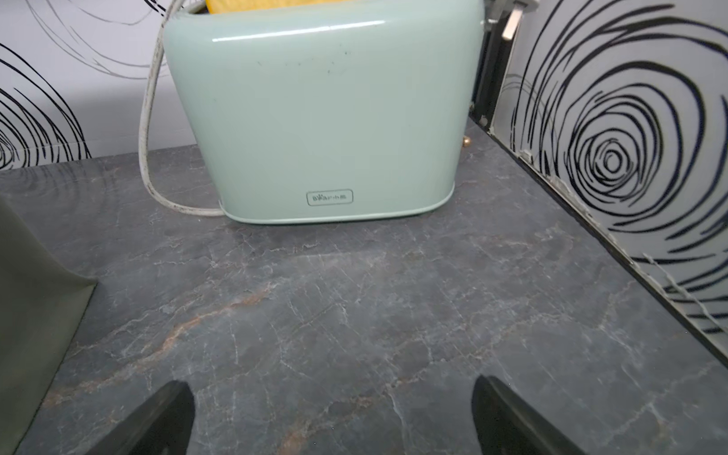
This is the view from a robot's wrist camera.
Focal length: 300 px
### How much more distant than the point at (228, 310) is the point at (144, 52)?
0.148 m.

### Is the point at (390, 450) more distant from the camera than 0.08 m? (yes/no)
Yes.

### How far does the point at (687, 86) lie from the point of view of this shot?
0.253 m.

